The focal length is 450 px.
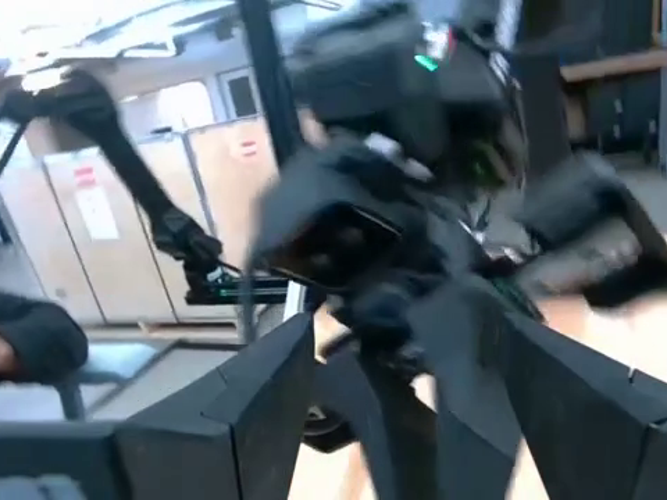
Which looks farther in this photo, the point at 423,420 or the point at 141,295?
the point at 141,295

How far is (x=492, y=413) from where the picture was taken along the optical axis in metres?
0.13

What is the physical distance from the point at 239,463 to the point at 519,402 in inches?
2.37

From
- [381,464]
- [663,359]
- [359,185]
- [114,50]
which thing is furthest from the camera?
[114,50]

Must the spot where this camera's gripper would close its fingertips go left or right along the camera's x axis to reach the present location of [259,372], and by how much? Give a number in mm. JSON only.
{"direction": "left", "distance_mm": 29}

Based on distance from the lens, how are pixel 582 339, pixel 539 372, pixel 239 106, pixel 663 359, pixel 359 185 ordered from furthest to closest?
pixel 239 106 > pixel 582 339 > pixel 663 359 > pixel 359 185 > pixel 539 372

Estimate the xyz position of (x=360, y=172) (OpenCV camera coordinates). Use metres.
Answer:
(0.010, -0.028, 0.164)

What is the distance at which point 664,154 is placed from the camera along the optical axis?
3.55 metres

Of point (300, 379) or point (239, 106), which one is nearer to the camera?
point (300, 379)

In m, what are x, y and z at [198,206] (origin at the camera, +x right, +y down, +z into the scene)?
(-0.701, -0.228, 2.395)

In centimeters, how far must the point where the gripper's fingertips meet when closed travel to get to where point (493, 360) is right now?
4.8

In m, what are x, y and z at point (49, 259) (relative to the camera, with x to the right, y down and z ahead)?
(-1.721, 0.055, 2.829)

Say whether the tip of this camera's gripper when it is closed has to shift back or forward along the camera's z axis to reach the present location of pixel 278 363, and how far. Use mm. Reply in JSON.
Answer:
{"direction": "back", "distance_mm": 31}

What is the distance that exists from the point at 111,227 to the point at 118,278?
32.2cm

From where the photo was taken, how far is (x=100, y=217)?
2559 mm

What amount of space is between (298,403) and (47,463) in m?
0.06

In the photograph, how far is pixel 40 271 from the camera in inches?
114.02

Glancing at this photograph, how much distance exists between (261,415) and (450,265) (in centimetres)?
11.9

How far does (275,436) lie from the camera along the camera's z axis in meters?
0.08

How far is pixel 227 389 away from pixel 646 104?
448.9 cm

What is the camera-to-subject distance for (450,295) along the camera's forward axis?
0.15 meters

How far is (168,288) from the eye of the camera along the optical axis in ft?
8.50

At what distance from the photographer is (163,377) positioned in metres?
2.24

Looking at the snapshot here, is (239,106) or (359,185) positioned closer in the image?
(359,185)

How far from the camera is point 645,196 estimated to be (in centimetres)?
320.6

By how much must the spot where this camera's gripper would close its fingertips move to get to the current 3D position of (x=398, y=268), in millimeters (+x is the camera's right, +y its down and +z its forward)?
(9, -12, 72)

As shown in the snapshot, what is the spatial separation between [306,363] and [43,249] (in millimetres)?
3231
